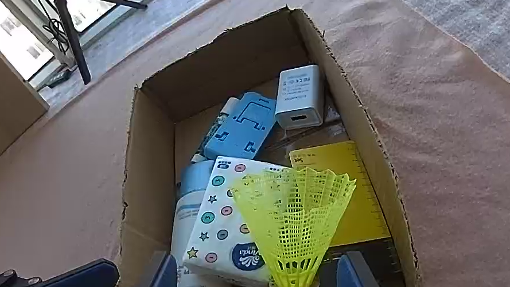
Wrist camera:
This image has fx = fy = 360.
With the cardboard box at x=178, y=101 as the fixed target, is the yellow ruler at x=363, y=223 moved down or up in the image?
up
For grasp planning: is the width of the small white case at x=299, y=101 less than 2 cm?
no
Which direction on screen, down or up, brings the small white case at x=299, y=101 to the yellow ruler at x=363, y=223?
down
